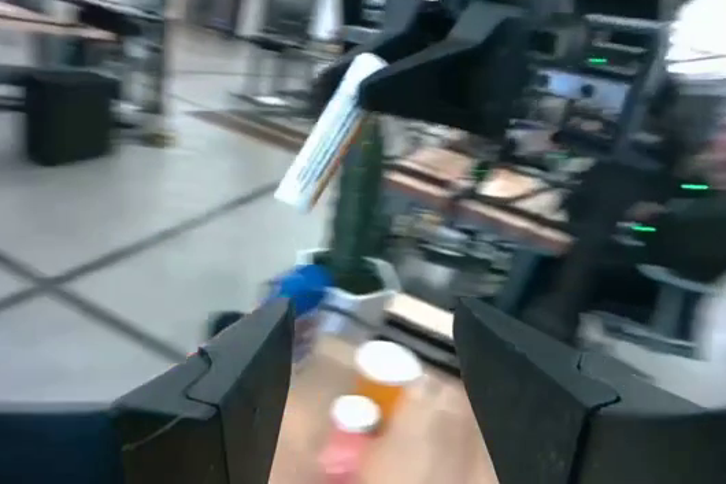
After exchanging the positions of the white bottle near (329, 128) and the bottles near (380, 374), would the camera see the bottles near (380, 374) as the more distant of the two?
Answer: no
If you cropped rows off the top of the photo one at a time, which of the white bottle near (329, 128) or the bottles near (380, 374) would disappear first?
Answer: the white bottle
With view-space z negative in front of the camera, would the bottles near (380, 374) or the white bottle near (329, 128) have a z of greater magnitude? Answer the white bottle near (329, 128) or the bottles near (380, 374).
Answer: the bottles
